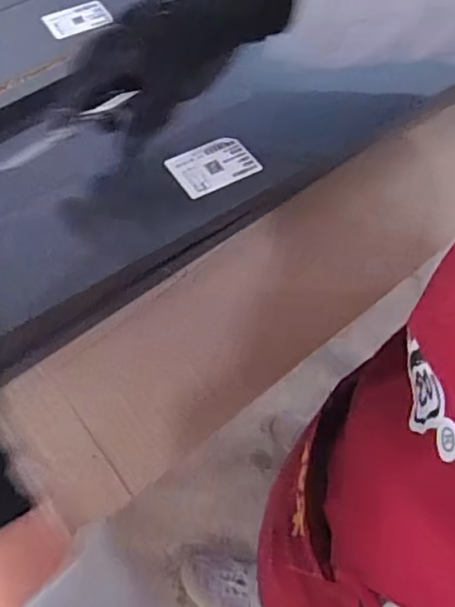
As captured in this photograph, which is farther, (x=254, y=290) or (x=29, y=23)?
(x=29, y=23)

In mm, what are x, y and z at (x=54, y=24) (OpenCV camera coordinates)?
(-158, -260, 436)

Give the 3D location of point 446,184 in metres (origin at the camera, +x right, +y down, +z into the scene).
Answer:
(0.174, -0.106, 0.486)

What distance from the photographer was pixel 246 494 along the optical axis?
133.7cm

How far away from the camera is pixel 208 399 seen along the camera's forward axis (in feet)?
1.21

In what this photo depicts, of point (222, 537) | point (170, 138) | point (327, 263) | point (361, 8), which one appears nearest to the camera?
point (361, 8)

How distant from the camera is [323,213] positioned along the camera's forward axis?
44.8 centimetres

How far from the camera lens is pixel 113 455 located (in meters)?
0.34

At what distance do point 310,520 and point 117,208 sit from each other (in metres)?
0.38

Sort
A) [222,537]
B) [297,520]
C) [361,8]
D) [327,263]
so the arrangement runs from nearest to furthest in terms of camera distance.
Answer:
[361,8]
[327,263]
[297,520]
[222,537]

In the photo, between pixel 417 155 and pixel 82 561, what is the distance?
40.1 cm

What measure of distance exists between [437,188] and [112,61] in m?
0.30

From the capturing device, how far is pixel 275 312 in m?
0.41

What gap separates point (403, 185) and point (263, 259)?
0.15m

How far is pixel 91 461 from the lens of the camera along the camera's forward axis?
0.34 metres

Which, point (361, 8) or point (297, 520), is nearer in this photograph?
point (361, 8)

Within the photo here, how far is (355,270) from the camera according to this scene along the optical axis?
441 millimetres

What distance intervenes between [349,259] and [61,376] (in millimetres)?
238

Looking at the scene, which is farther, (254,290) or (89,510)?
(254,290)

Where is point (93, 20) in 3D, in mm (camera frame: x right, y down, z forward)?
(-122, -264, 443)

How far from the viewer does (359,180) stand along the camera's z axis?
1.529ft

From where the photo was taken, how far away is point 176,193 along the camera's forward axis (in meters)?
0.36

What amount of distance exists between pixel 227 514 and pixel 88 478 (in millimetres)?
1048
